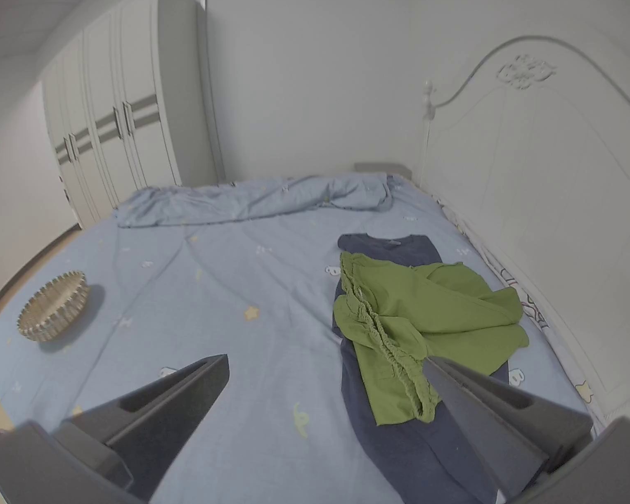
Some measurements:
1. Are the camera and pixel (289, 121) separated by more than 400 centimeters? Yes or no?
no
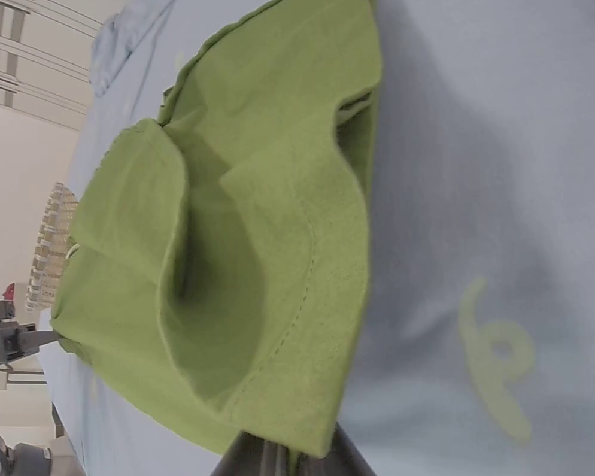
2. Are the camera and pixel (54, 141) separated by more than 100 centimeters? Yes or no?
yes
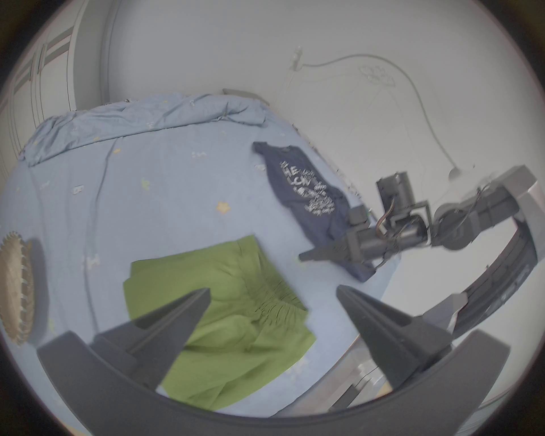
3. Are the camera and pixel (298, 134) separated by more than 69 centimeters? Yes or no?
yes
